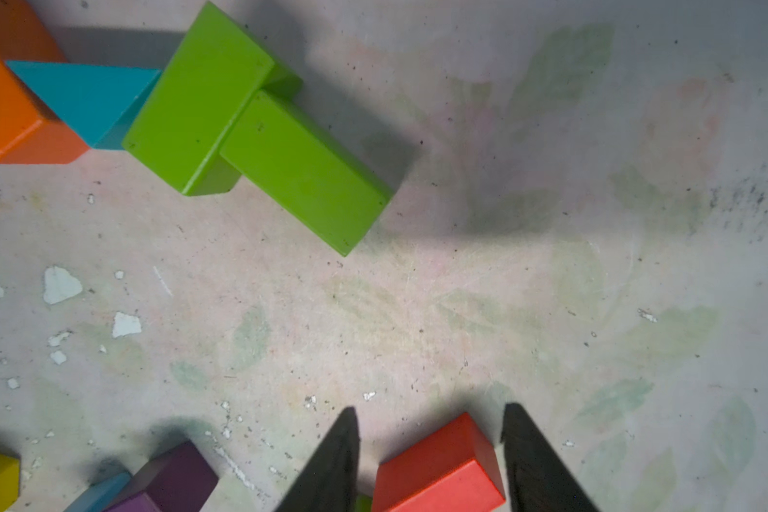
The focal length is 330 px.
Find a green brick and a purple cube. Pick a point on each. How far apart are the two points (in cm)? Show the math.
Green brick: at (282, 151), depth ≈ 12.5 cm
Purple cube: at (173, 484), depth ≈ 16.4 cm
Offset in the image plane ≈ 16.4 cm
Depth offset = 16.4 - 12.5 = 3.9 cm
Total distance = √(offset in the image plane² + depth offset²) = √(16.4² + 3.9²) = 16.9 cm
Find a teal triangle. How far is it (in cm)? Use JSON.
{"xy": [95, 97], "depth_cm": 12.0}
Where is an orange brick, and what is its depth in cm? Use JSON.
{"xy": [443, 476], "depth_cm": 15.2}
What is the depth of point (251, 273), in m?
0.164
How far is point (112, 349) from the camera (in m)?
0.171
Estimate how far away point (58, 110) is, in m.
0.121
